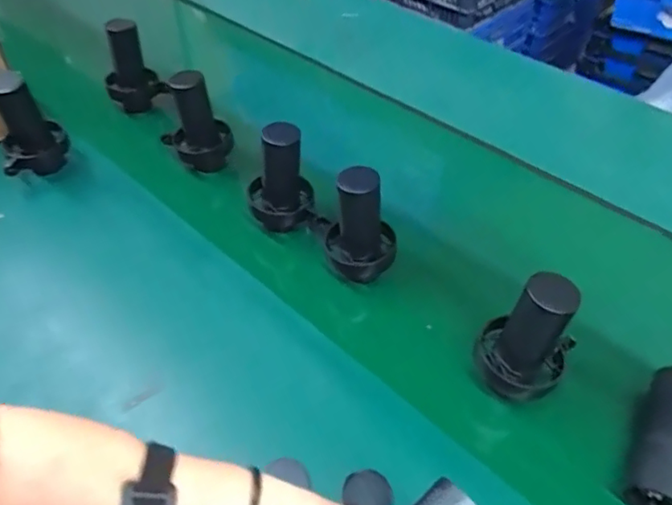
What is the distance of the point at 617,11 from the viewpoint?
175.7 cm

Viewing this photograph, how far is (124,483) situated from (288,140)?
1.654ft

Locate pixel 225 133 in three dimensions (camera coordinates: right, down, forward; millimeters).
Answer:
(-192, -207, 952)

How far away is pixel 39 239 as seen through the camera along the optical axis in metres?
0.852

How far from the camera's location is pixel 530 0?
6.616 feet

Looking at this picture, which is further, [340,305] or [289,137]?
[340,305]

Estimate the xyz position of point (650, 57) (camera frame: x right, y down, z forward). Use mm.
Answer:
(1027, -636, 1793)

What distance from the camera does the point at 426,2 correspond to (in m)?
1.831

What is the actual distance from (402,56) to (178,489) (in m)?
1.464

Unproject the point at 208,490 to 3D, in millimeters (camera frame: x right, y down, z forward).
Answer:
(-89, 167, 385)

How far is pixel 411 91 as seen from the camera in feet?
5.330

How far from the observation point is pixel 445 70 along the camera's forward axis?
1.573 meters

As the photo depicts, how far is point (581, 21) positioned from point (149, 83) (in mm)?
2010

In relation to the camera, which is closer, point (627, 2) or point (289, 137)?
point (289, 137)

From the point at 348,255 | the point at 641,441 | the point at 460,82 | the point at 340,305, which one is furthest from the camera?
the point at 460,82

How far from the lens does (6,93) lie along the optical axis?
815 millimetres

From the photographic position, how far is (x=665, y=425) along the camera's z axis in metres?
0.567

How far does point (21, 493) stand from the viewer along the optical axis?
319 millimetres

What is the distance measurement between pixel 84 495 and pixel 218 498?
90mm

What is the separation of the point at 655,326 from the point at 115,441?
89.1 centimetres

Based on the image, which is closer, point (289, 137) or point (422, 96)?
point (289, 137)

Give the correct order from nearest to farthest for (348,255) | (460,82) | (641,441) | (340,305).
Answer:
(641,441) < (348,255) < (340,305) < (460,82)

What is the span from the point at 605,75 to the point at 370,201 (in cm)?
150.1
